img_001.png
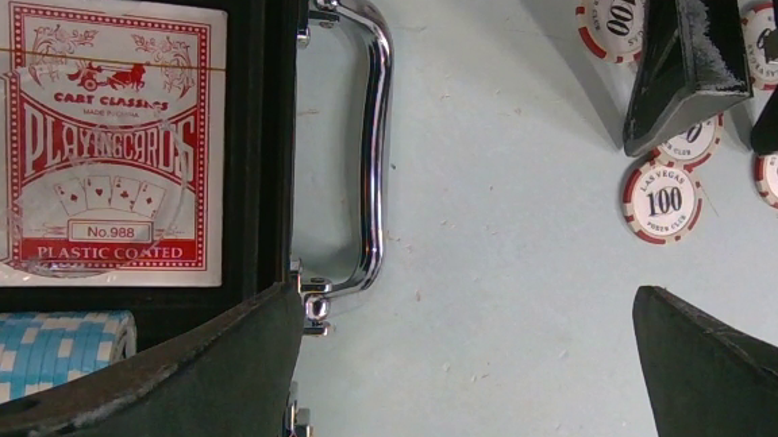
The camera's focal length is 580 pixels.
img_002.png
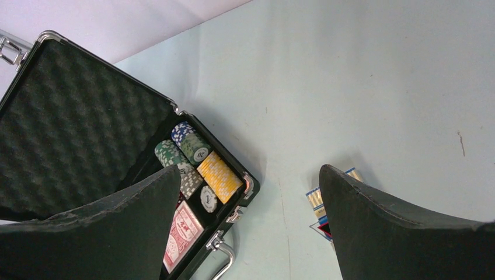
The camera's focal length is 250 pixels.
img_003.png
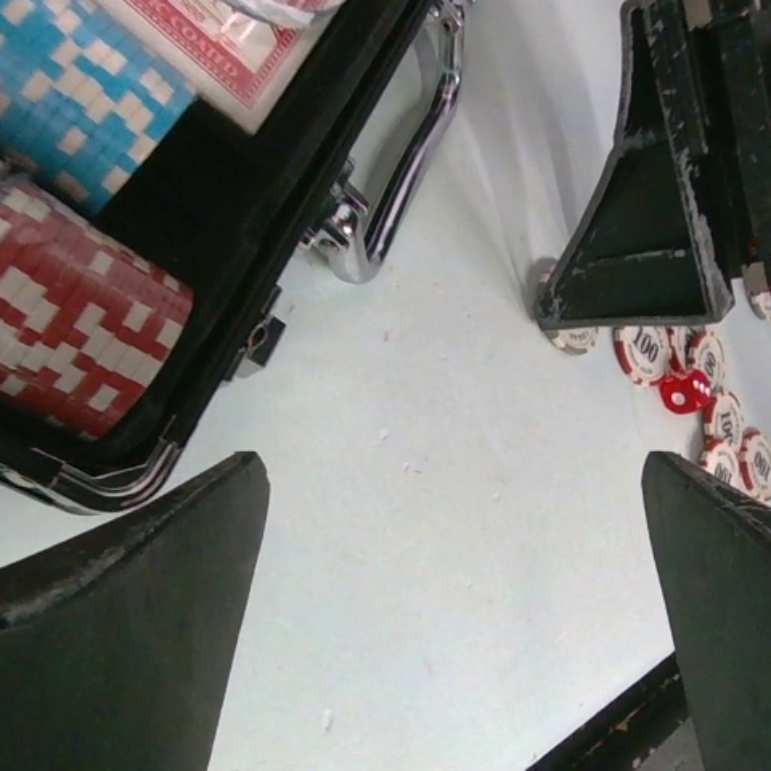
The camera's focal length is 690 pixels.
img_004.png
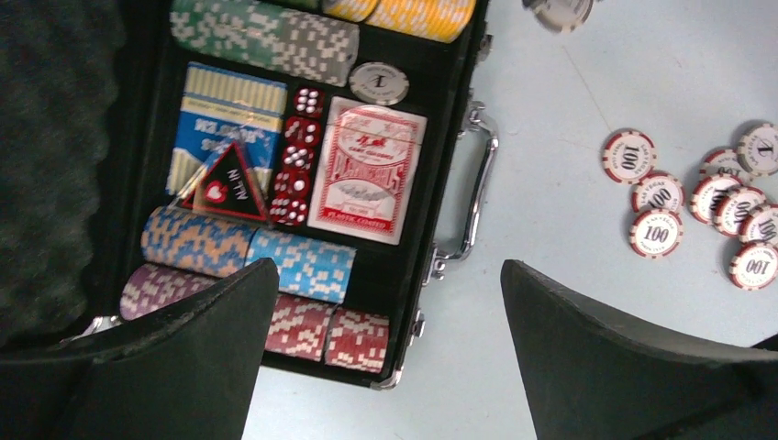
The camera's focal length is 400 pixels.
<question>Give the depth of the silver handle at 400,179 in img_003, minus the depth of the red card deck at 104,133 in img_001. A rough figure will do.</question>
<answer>6 cm</answer>
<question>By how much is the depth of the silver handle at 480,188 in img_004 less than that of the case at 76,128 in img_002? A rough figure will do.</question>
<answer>10 cm</answer>
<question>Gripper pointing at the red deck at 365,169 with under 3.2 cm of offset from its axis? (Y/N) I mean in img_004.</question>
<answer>N</answer>
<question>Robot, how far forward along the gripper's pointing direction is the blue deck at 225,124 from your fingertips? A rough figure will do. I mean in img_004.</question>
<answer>14 cm</answer>
